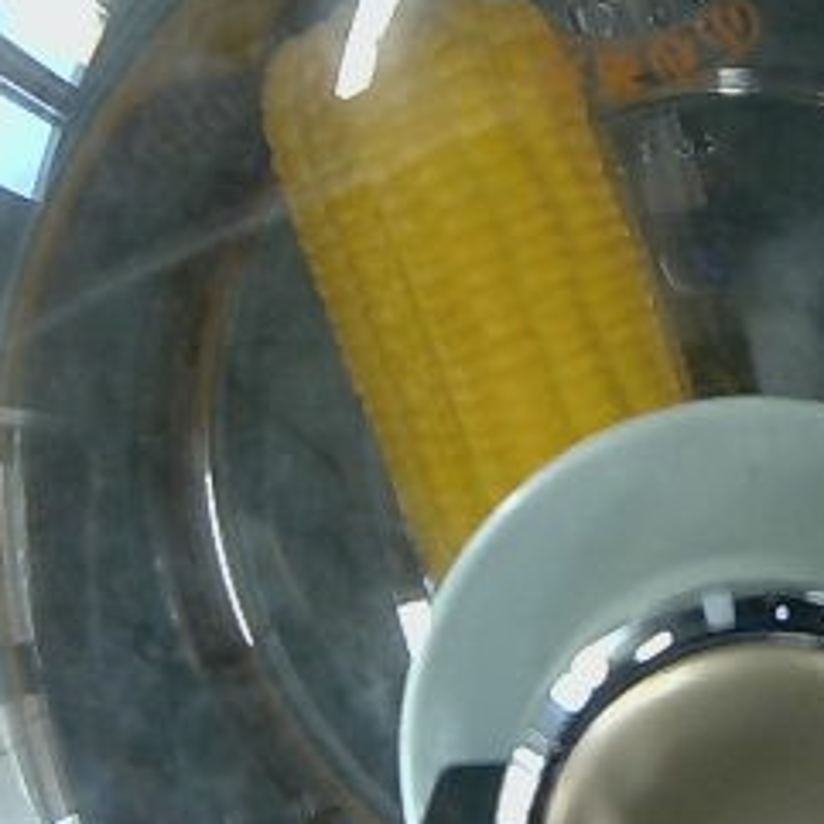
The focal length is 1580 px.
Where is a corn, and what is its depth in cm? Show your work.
Pixel: (470, 268)
Edges: (330, 319), (623, 206)
Apparent span = sqrt((623 - 330)**2 + (319 - 206)**2) = 314 px
Real span ~ 4.5 cm
Distance from the camera = focal length * real span / apparent span = 1580 * 4.5 / 314 = 22.6 cm
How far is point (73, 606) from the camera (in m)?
0.213
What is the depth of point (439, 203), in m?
0.222
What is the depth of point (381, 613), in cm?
24.0
